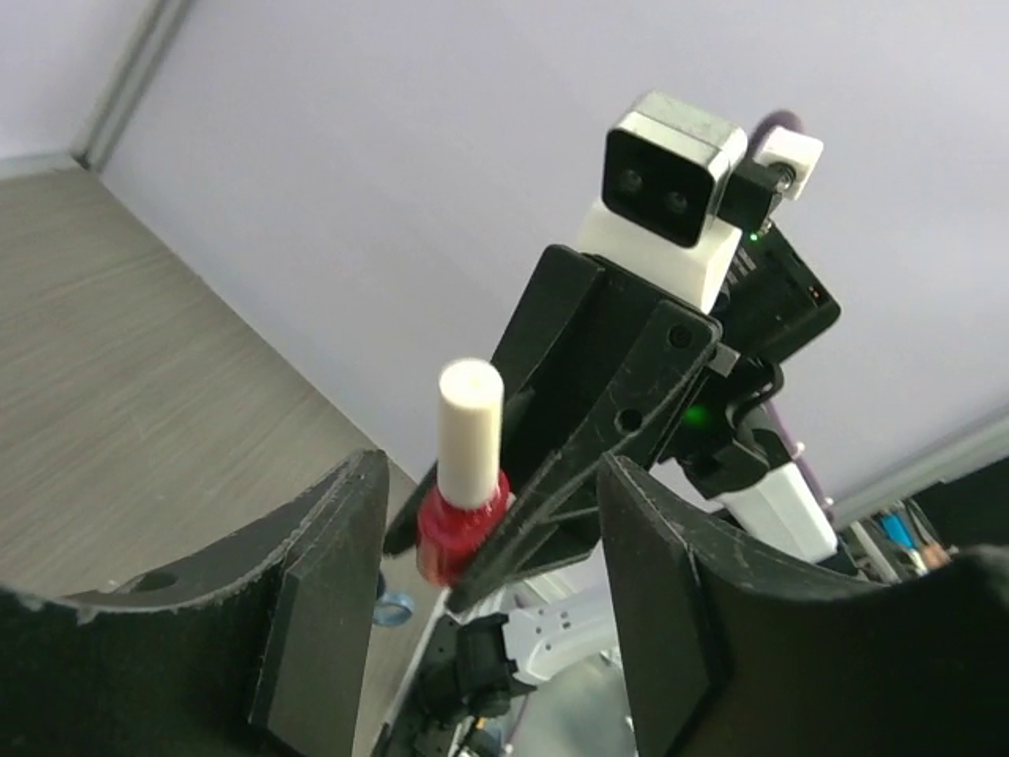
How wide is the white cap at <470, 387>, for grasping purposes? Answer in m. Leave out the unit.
0.015
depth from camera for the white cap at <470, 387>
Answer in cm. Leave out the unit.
14.3
